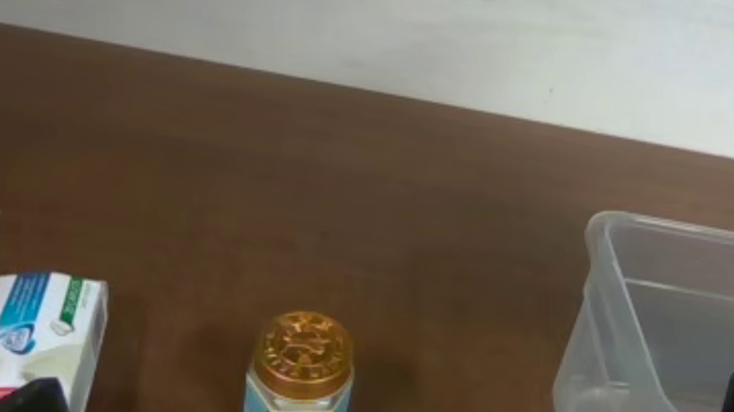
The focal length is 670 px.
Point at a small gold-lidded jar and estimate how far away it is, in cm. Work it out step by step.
Location: (302, 367)
Edges: (247, 385), (351, 385)
Apparent size = 351 − 247 = 104 px
True size ≈ 4.1 cm
Distance = focal length × true size / apparent size = 670 × 4.1 / 104 = 26.4 cm
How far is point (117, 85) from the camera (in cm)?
54.2
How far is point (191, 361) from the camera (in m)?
0.310
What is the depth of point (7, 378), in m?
0.249
